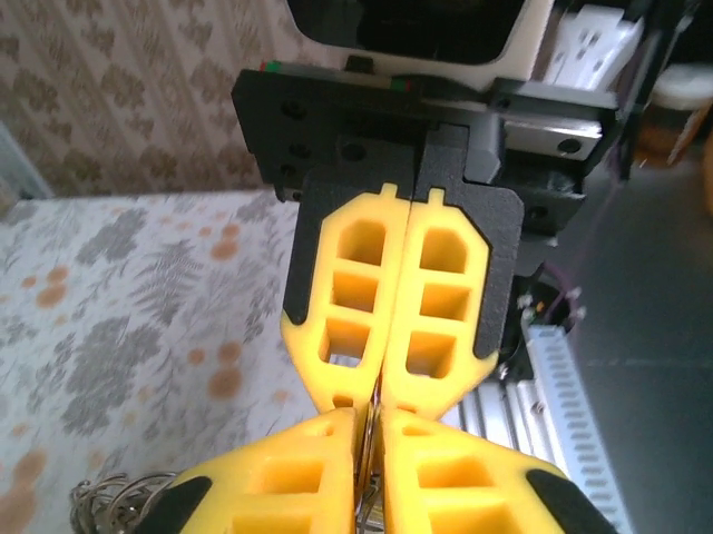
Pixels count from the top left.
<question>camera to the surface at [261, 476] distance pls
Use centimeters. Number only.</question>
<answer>6.8</answer>
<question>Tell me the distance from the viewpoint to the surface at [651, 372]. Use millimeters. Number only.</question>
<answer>461</answer>
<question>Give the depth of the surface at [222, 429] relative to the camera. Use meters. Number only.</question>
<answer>0.449</answer>
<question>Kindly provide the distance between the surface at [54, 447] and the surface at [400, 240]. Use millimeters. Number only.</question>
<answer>513</answer>
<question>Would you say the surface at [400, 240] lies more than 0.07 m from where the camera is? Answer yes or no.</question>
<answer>yes</answer>
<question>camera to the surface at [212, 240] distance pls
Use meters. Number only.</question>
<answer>0.645</answer>
